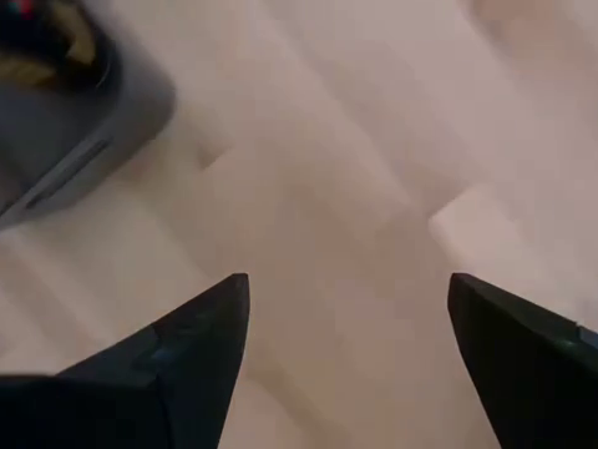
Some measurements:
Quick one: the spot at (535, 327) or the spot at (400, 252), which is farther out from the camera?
the spot at (400, 252)
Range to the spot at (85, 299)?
about 0.287 m
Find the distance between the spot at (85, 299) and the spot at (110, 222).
about 0.059 m
